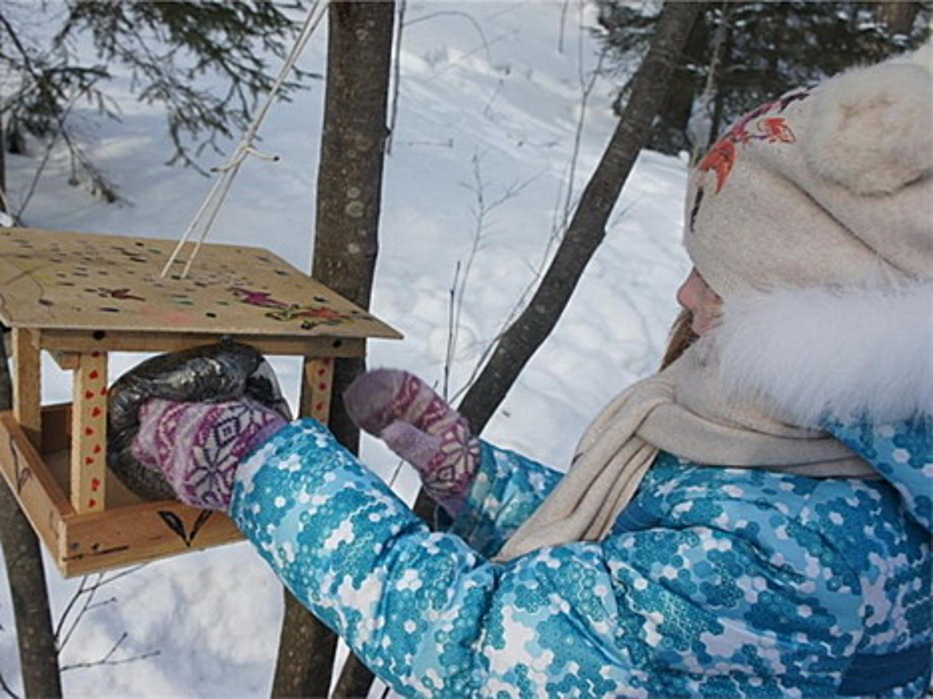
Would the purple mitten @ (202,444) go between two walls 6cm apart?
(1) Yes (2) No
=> 2
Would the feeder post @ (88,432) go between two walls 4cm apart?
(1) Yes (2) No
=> 1
